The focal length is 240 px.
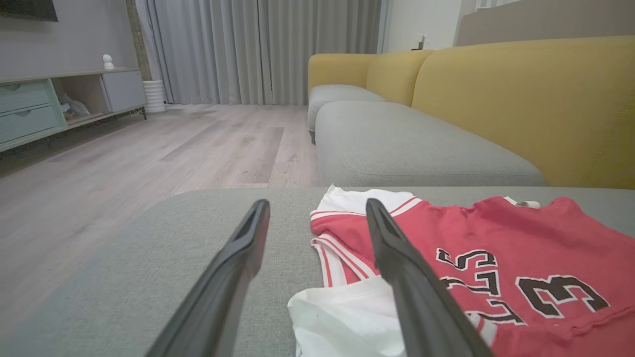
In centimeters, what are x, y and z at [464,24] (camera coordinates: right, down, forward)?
(94.2, -105.9, 150.2)

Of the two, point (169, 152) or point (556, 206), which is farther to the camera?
point (169, 152)

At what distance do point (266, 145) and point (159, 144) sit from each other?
81.1 centimetres

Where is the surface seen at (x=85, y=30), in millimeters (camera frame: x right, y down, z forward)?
(-2093, -1431, 2053)

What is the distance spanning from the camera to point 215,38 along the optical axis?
124.10 inches

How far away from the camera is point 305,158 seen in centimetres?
161.0

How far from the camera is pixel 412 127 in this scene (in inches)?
33.12

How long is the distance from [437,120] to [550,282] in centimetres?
91.5

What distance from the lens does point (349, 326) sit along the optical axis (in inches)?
6.57

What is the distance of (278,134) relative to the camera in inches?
84.04

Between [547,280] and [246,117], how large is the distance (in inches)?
111.70

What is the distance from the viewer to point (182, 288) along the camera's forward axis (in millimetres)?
228

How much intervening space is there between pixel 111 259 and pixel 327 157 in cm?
68.4

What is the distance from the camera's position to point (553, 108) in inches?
25.39

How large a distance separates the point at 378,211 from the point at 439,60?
1498 millimetres

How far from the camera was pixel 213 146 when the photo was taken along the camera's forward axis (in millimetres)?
1787

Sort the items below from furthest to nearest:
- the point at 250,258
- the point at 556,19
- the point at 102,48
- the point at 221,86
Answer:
the point at 221,86 > the point at 102,48 > the point at 556,19 > the point at 250,258

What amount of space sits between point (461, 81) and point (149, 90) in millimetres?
3030

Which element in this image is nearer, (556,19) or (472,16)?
(556,19)

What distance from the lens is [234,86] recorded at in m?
3.442

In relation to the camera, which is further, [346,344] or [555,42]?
[555,42]

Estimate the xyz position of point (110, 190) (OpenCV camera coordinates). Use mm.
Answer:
(-1014, 6, 1158)

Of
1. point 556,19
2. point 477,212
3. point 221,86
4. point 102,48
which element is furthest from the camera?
point 221,86
